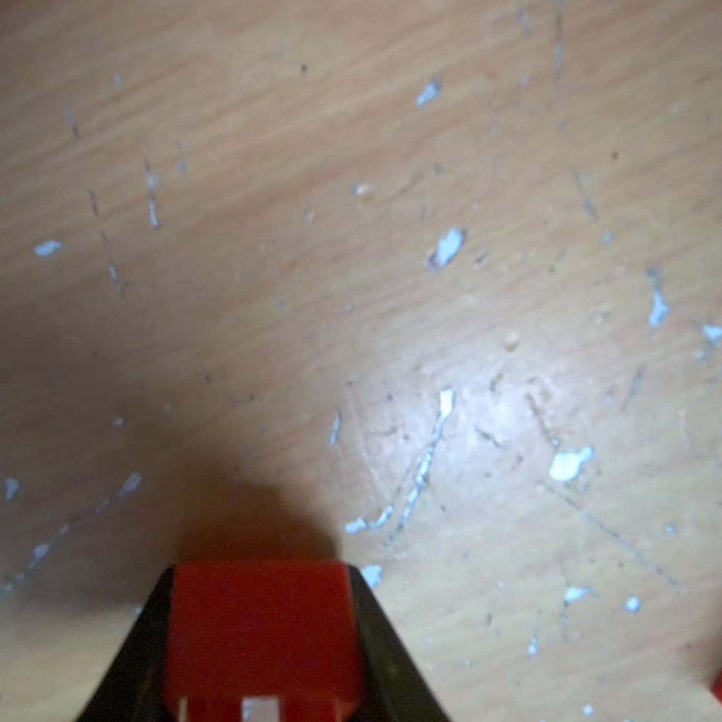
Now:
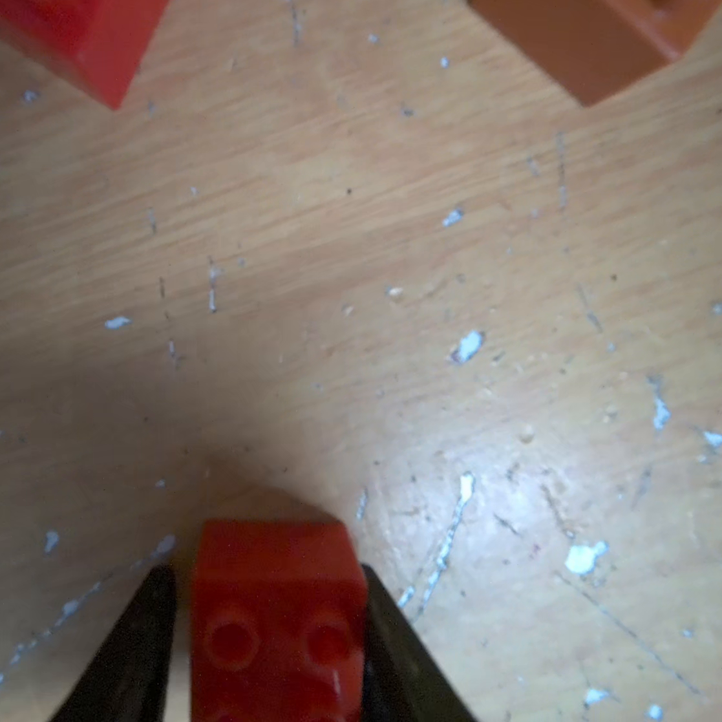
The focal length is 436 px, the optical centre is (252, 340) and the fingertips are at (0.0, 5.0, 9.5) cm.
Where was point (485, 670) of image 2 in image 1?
[466, 578]
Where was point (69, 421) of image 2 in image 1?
[10, 363]
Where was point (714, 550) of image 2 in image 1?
[704, 447]
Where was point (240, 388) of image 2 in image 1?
[195, 313]
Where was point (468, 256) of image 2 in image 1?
[447, 140]
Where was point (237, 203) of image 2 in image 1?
[172, 92]
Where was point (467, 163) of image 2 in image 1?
[445, 21]
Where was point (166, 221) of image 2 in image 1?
[89, 121]
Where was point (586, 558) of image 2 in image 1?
[571, 465]
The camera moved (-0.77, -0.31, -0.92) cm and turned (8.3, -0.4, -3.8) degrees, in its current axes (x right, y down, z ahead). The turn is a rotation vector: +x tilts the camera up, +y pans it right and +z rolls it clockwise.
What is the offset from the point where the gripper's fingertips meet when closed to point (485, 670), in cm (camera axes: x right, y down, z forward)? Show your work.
In image 1: (466, 578)
Lens distortion: small, but non-square pixels can throw off triangulation
Estimated depth ≈ 10.0 cm
Right of the camera ≈ 5.3 cm
Down from the camera ≈ 7.1 cm
Offset = (right, down, depth) - fingertips = (5.3, 7.1, 10.0) - (0.0, 5.0, 9.5) = (5.3, 2.1, 0.5) cm
If I closed now, would that point be between the fingertips? no
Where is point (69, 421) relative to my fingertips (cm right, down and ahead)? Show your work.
In image 1: (10, 363)
Lens distortion: small
With the camera's turn undone = (10, 363) rotated by (-8.3, 0.4, 3.8) degrees = (7, 411)
Parallax in x = 7 - 69 = -62 px
Pixels from centre = 7 - 252 = -245 px
Depth = (focal length * move right - pixels from centre * move ahead) / parallax = (436 * (-0.77) - (-245) * (-0.92)) / (-62) = (-335.72 - 225.4) / (-62) = -561.12 / (-62) = 9.1 cm
Right of the camera = (x - centre x) * depth / focal length = (69 - 252) * 9.1 / 436 = -3.8 cm
Down from the camera = (y - centre y) * depth / focal length = (421 - 340) * 9.1 / 436 = 1.7 cm
Offset = (right, down, depth) - fingertips = (-3.8, 1.7, 9.1) - (0.0, 5.0, 9.5) = (-3.8, -3.3, -0.4) cm
If I closed now, would that point be between the fingertips? no
